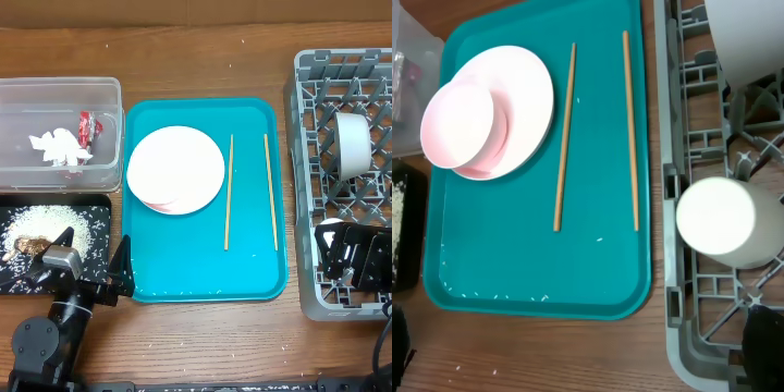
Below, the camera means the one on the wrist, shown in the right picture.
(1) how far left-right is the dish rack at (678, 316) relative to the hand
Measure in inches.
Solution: 3.1 inches to the right
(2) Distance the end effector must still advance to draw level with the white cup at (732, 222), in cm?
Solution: approximately 14.4 centimeters
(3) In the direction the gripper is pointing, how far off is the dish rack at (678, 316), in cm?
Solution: approximately 13.3 centimeters
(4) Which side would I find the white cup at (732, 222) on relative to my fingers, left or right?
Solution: right
